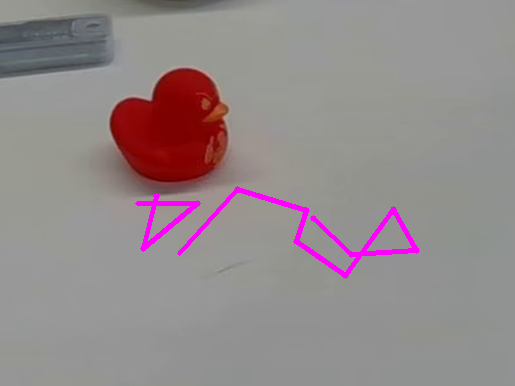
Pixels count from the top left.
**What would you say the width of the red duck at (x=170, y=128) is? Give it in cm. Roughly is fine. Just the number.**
5

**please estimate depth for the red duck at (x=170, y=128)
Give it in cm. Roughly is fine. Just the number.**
30

